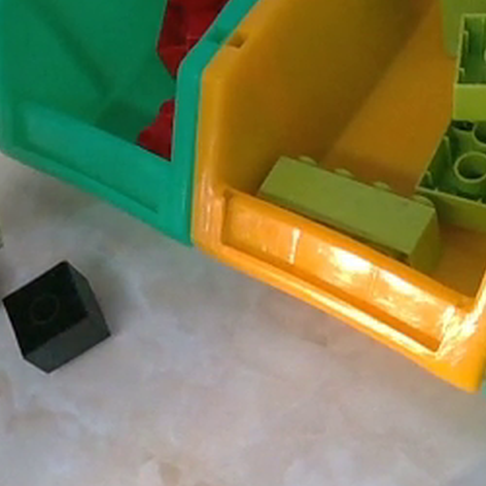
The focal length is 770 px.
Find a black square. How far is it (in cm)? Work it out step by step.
Pixel: (59, 323)
Endpoints: (18, 340), (92, 296)
Apparent span = √((92 − 18)² + (340 − 296)²) = 86 px
True span ≈ 3.4 cm
Depth = focal length × true span / apparent span = 770 × 3.4 / 86 = 30.4 cm
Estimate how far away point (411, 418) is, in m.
0.27
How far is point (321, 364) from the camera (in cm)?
29.0
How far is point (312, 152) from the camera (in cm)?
30.9
